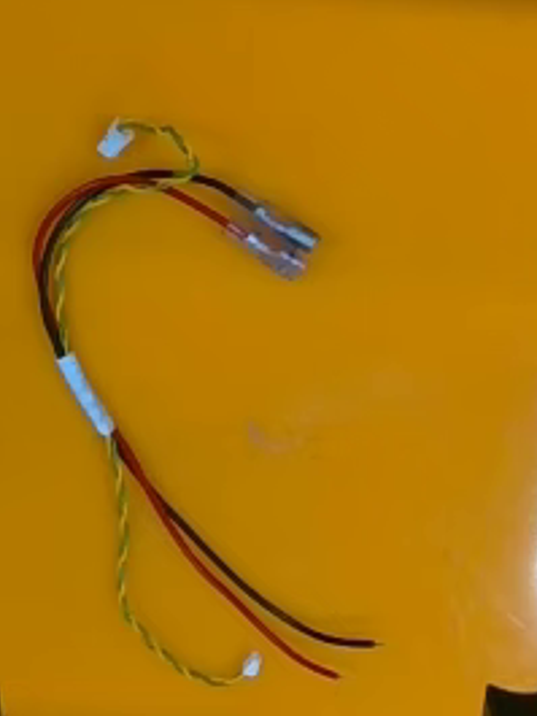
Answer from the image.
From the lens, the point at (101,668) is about 0.313 m away.
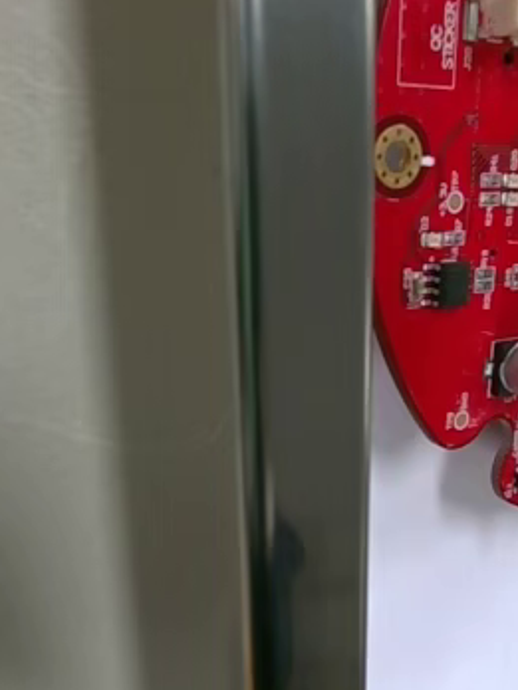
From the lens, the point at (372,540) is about 0.111 m away.
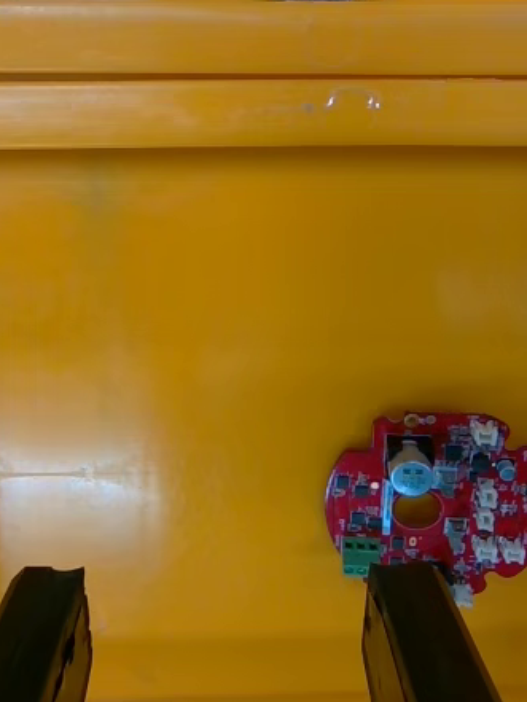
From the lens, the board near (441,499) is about 0.254 m away.
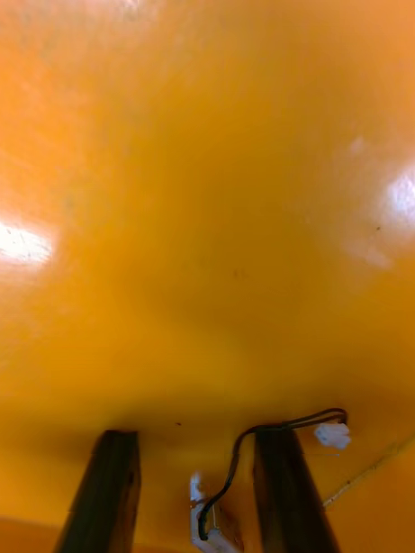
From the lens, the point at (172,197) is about 0.063 m away.
